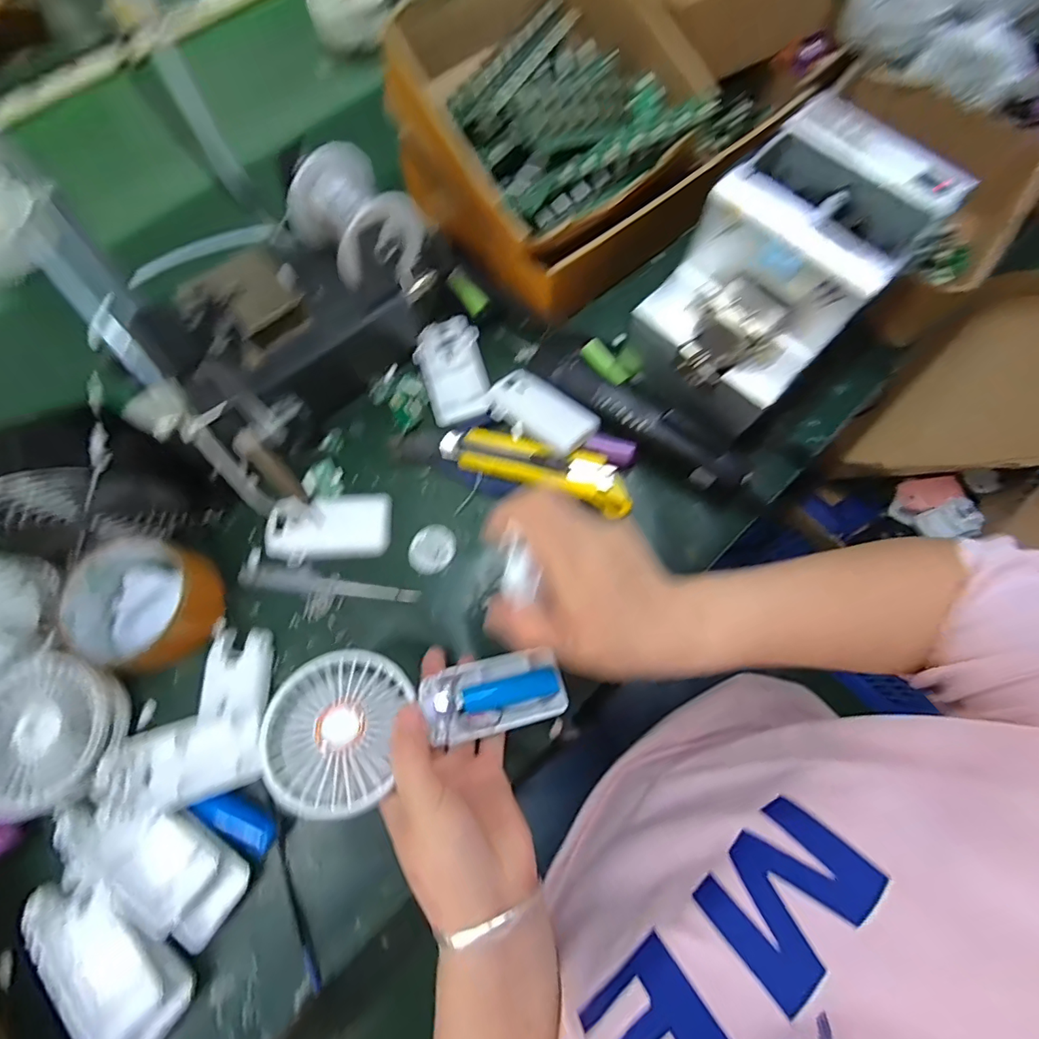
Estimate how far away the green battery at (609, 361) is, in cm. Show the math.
Edge pixels: (586, 343), (625, 383)
Real size ~ 5.0 cm
Apparent size = sqrt((625 - 586)**2 + (383 - 343)**2) = 56 px
Focal length ~ 490 px
Distance from the camera = focal length * real size / apparent size = 490 * 5.0 / 56 = 43.8 cm
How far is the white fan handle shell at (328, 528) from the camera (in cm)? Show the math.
Edge pixels: (264, 532), (391, 525)
Real size ~ 10.1 cm
Apparent size = sqrt((391 - 264)**2 + (532 - 525)**2) = 127 px
Distance from the camera = focal length * real size / apparent size = 490 * 10.1 / 127 = 39.0 cm
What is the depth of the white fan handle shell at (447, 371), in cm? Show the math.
Edge pixels: (438, 322), (471, 421)
Real size ~ 9.1 cm
Apparent size = sqrt((471 - 438)**2 + (421 - 322)**2) = 104 px
Distance from the camera = focal length * real size / apparent size = 490 * 9.1 / 104 = 42.9 cm
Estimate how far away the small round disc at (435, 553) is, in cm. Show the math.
Edge pixels: (432, 524), (432, 575)
Real size ~ 4.0 cm
Apparent size = 575 - 524 = 51 px
Distance from the camera = focal length * real size / apparent size = 490 * 4.0 / 51 = 38.4 cm
